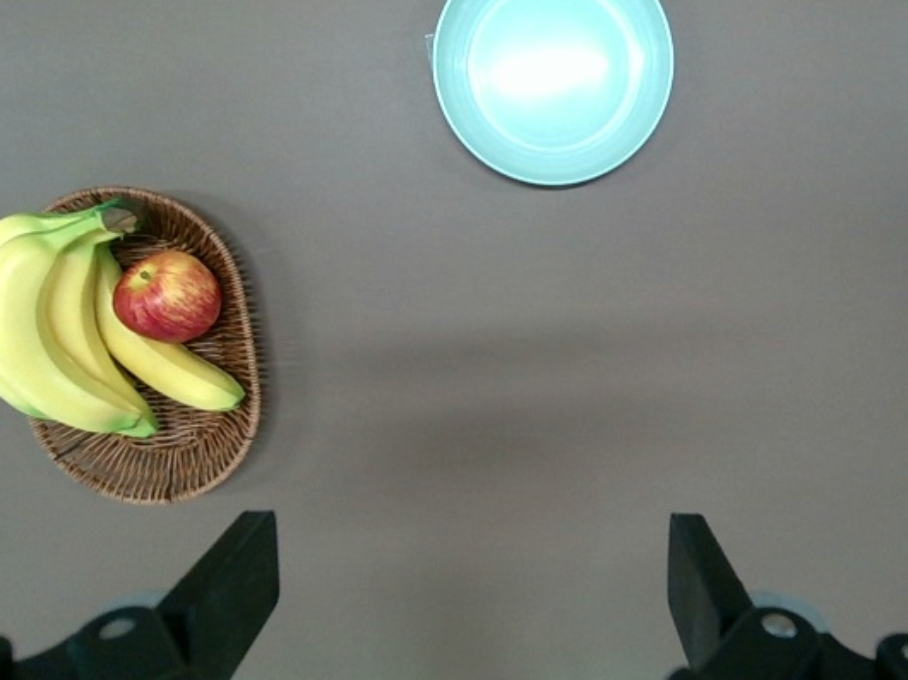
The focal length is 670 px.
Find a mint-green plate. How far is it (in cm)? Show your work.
Position in the image: (552, 41)
Endpoints: (432, 60), (672, 60)
Size in the image = 672 − 432 = 240 px
True size ≈ 19.7 cm
Depth = focal length × true size / size in the image = 670 × 19.7 / 240 = 55.0 cm
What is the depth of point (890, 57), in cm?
56.6
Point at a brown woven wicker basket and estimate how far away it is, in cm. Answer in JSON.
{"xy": [197, 447], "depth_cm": 59.2}
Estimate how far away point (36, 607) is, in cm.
62.4
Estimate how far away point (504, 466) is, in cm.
61.0
